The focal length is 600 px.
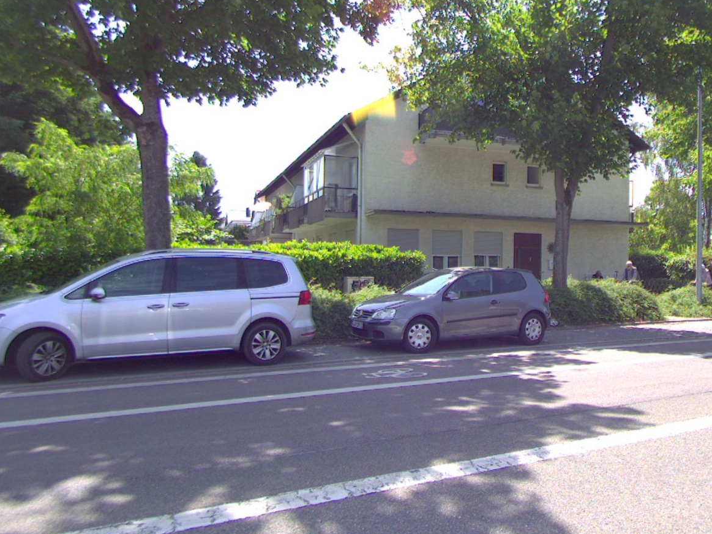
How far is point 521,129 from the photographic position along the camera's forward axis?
14.0 metres

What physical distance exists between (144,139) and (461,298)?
6.58 metres

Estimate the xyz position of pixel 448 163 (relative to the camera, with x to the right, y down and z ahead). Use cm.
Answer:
(361, -384, 2308)

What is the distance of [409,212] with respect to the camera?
868 inches

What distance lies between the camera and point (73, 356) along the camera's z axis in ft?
28.0

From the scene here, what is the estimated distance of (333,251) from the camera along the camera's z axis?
17044 millimetres

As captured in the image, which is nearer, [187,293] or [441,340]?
[187,293]

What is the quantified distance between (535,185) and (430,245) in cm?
525

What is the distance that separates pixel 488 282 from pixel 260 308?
4392 mm

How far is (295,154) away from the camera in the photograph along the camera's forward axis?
3092 cm

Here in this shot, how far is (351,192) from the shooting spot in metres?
23.1

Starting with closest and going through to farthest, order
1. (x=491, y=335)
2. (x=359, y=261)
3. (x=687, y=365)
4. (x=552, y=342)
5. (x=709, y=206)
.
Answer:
(x=687, y=365) < (x=552, y=342) < (x=491, y=335) < (x=359, y=261) < (x=709, y=206)

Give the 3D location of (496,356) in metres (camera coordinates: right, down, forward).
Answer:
(2.27, 1.38, 9.48)

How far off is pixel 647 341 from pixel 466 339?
11.8ft

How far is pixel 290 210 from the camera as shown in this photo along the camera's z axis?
95.6ft

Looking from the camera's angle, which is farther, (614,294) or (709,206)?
(709,206)

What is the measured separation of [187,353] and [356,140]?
1401 cm

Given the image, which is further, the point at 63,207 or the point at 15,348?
the point at 63,207

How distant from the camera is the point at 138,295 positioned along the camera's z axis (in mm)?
8784

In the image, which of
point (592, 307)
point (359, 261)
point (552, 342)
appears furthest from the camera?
point (359, 261)

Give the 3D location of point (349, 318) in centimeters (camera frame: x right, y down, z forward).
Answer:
(-9, 90, 1115)

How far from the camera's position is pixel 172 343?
896 cm

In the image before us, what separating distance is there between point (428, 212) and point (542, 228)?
17.6ft
